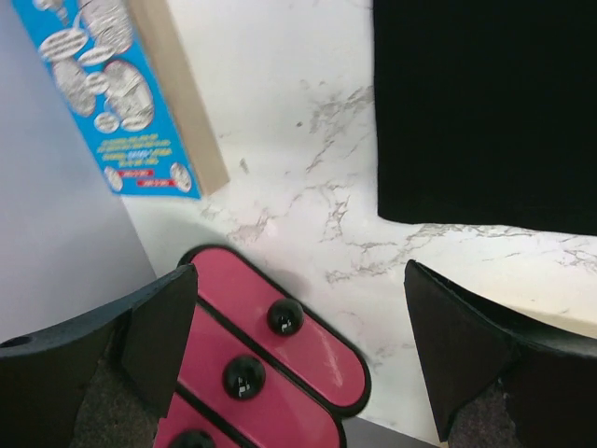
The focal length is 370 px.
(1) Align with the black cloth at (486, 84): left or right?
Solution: I'd say right.
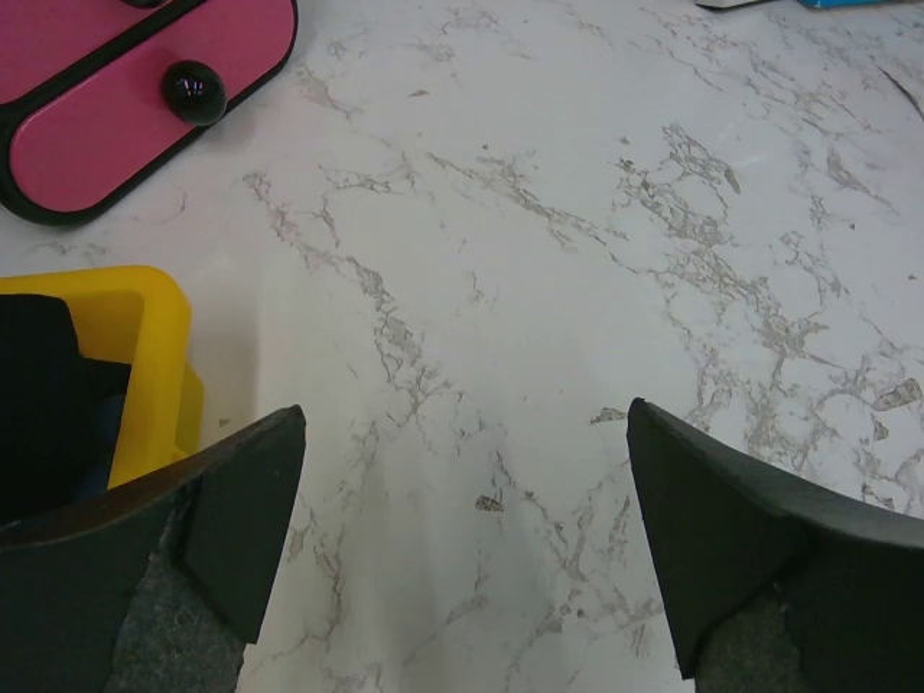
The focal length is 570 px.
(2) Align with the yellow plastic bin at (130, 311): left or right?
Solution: I'd say left.
